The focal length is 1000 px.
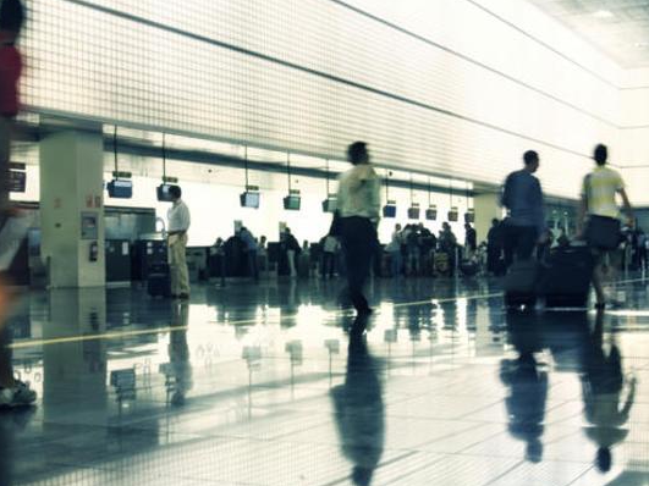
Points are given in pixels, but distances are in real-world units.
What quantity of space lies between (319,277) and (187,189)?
4.80 meters

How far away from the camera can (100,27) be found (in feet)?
58.9

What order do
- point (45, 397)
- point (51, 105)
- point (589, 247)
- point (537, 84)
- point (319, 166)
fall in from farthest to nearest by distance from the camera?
point (537, 84) → point (319, 166) → point (51, 105) → point (589, 247) → point (45, 397)

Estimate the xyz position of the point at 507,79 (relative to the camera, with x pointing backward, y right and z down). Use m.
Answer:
(-33.35, 6.09, -5.42)

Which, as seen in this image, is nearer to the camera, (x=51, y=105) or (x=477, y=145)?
(x=51, y=105)

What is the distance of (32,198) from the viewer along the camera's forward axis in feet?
86.4

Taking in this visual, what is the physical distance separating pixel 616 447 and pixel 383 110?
23.2m

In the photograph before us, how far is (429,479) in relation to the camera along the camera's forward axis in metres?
2.90

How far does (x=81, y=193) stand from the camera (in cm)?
1974

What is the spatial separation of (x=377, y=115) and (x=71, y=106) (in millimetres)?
10318

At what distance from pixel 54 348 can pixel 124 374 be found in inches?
71.3

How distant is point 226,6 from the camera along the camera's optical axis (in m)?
20.6

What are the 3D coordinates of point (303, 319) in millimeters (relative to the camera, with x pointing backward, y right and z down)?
(-10106, -209, 769)

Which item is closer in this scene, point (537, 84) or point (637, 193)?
point (537, 84)

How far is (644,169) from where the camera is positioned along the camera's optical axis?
146ft

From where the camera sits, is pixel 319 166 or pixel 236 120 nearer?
pixel 236 120

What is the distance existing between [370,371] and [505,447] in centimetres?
217

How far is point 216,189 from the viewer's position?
3069 centimetres

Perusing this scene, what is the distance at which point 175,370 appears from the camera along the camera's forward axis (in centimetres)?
562

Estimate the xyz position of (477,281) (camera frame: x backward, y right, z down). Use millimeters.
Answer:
(-22827, 3470, 874)

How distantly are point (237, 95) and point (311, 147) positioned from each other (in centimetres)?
286

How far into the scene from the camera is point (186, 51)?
1968 cm

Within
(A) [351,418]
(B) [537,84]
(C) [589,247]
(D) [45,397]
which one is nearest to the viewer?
(A) [351,418]
